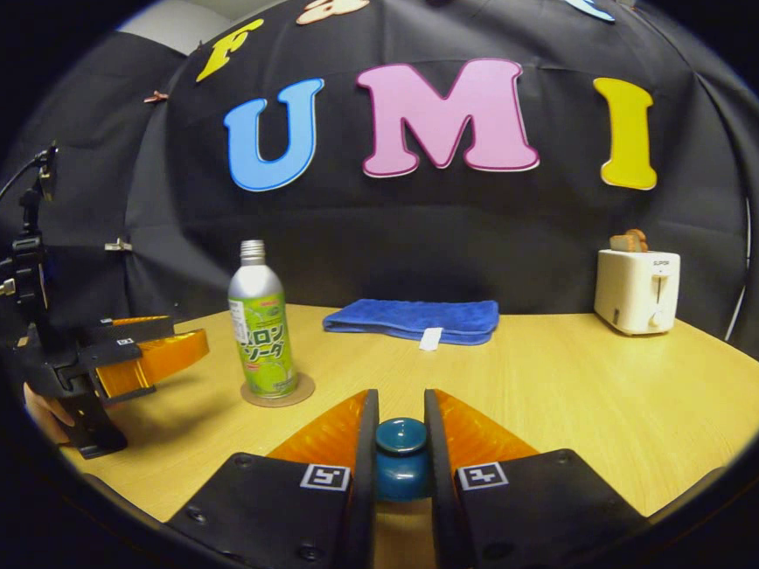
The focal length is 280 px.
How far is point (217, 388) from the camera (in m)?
0.292
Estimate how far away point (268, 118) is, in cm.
59.9
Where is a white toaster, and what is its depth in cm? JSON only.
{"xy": [637, 275], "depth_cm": 36.8}
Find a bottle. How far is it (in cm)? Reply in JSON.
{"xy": [255, 293], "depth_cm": 25.9}
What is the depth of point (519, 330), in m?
0.535
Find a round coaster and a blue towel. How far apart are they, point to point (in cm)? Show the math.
Round coaster: pixel (306, 385), depth: about 33.0 cm
Blue towel: pixel (400, 319), depth: about 60.3 cm
Gap in the image plane: about 13.5 cm
Depth gap = 60.3 - 33.0 = 27.3 cm
Distance = sqrt(gap in the image plane^2 + depth gap^2) = sqrt(13.5^2 + 27.3^2) = 30.5 cm
